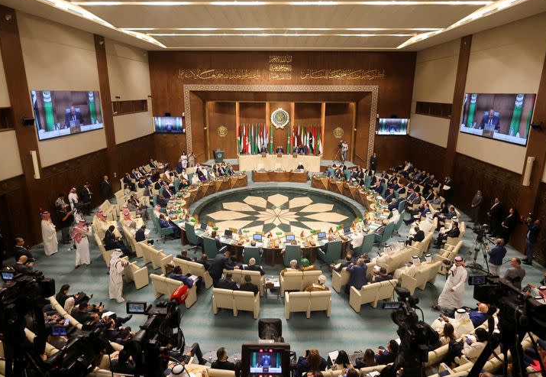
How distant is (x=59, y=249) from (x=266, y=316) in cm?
716

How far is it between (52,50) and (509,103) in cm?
1508

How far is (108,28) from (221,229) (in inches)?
342

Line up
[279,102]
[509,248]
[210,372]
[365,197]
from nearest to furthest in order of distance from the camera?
[210,372] → [509,248] → [365,197] → [279,102]

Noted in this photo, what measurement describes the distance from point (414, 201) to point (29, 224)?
13076mm

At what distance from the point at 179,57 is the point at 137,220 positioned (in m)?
11.6

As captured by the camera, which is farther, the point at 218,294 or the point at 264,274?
the point at 264,274

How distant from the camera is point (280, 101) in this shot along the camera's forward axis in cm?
1998

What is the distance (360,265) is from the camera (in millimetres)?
7788

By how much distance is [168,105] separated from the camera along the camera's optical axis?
1985cm

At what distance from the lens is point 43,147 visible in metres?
11.3

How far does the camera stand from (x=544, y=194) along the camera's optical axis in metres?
9.49

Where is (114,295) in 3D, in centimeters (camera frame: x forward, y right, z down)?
(798, -362, 244)

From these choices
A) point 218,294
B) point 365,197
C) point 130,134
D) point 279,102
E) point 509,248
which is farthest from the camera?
point 279,102

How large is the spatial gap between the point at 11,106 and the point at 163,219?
206 inches

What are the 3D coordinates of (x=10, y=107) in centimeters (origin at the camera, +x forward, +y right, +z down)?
(988, -738, -228)

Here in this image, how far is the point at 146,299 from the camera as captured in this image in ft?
26.2

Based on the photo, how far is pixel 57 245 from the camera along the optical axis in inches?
420

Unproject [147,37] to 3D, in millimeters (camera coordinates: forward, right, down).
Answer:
(15006, -5432, -6539)

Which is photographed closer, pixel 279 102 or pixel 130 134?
pixel 130 134

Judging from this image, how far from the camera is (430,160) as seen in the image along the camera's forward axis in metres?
16.8

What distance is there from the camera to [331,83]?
62.7ft

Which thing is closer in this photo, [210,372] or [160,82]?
[210,372]
